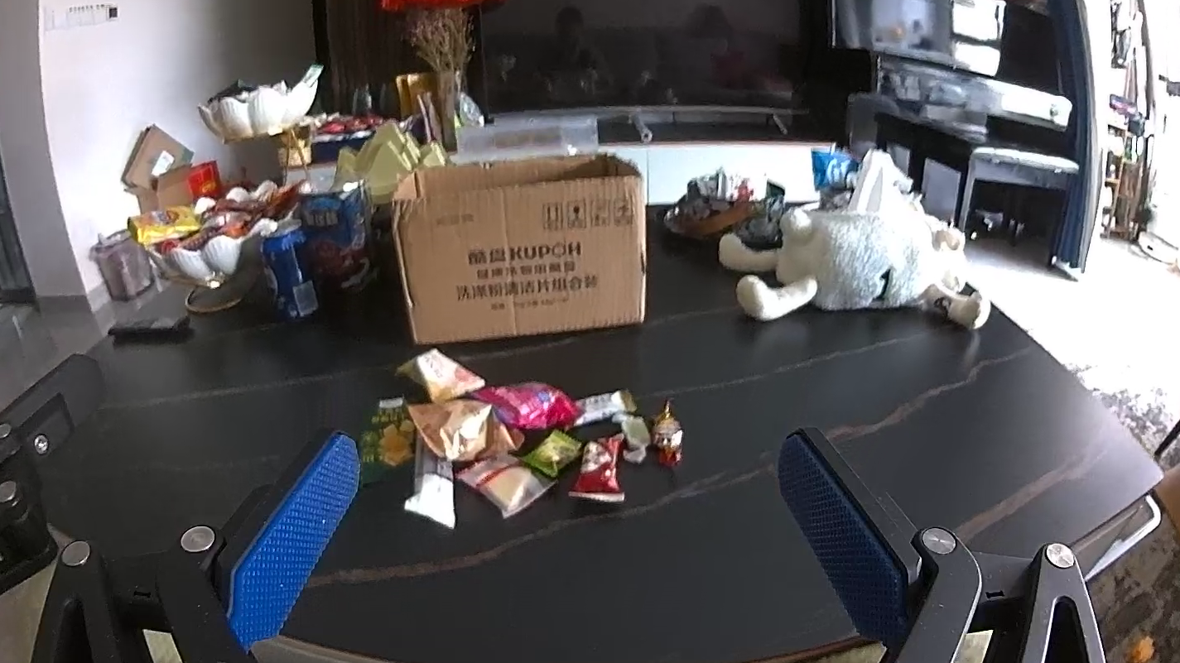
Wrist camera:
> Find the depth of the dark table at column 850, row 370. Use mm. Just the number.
419
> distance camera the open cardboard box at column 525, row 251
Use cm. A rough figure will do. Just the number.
46
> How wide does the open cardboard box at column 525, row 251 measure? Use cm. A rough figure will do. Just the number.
23
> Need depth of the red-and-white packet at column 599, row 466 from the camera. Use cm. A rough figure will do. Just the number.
32
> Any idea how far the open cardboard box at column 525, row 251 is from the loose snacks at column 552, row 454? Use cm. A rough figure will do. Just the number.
19
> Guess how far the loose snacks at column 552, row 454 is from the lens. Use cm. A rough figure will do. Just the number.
34
